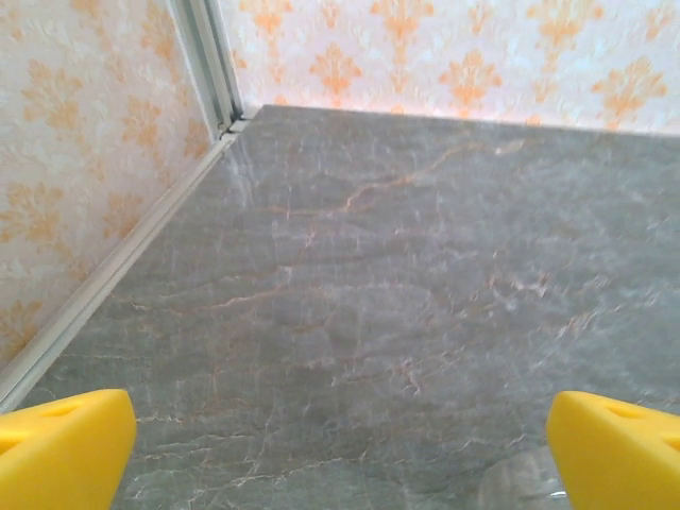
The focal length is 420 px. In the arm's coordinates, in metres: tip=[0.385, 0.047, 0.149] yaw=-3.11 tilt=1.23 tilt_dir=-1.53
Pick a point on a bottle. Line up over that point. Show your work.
Bottle: at (523, 482)
Going straight down, the gripper lands: below the picture
Error right in the picture: about 0.083 m
Error up in the picture: about 0.022 m
Picture right, in the arm's axes = (cos(yaw), sin(yaw)) = (cos(-3.11), sin(-3.11)) = (-1.000, -0.032)
Picture up, in the arm's axes = (-sin(yaw), cos(yaw)) = (0.032, -1.000)
Move = error right * picture right + error up * picture up = 0.083 * (-1.000, -0.032) + 0.022 * (0.032, -1.000) = (-0.082, -0.025) m
Target = tip + move = (0.385, 0.047) + (-0.082, -0.025) = (0.303, 0.022) m
Distance to move = sqrt((-0.082)^2 + (-0.025)^2) = 0.086 m
Lined up before moving (within 0.02 m)? 0.086 >= 0.02, so no
